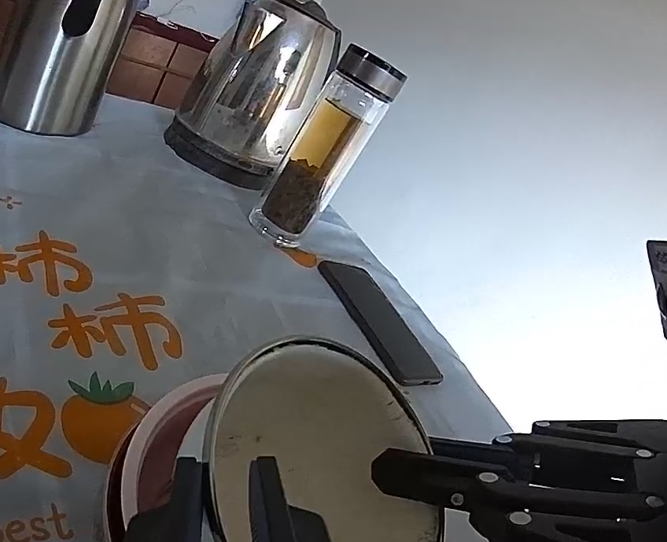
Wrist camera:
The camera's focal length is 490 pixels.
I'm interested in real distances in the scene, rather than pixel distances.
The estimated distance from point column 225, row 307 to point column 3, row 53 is 367 millimeters.
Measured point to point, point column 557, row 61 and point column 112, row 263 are 1809 millimeters apart.
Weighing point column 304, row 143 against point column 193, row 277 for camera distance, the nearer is point column 193, row 277.
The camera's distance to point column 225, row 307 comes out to 356 millimeters.
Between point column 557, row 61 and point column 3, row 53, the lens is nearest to point column 3, row 53.
